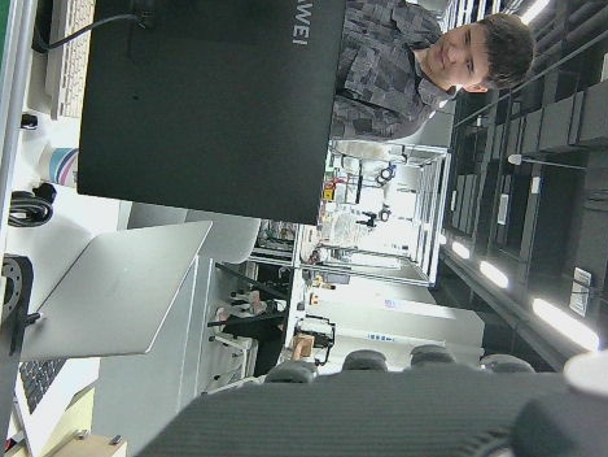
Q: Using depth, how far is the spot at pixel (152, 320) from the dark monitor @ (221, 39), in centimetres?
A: 38.0
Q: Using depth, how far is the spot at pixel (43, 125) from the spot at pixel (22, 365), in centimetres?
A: 34.9
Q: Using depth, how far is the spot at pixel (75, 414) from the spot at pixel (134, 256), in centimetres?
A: 33.1
